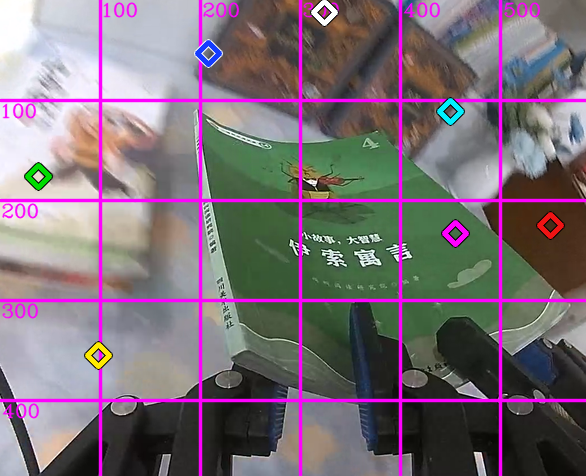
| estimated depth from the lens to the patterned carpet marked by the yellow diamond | 22.5 centimetres. |
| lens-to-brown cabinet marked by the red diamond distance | 60.9 centimetres. |
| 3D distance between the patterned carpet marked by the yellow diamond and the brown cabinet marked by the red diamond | 81.5 centimetres. |
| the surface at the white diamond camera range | 39.4 centimetres. |
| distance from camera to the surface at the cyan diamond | 55.3 centimetres. |
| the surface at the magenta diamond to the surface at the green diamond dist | 28.4 centimetres. |
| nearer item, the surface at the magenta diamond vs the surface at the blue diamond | The surface at the magenta diamond. |
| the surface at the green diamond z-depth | 20.4 centimetres. |
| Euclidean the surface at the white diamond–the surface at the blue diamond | 17.0 centimetres. |
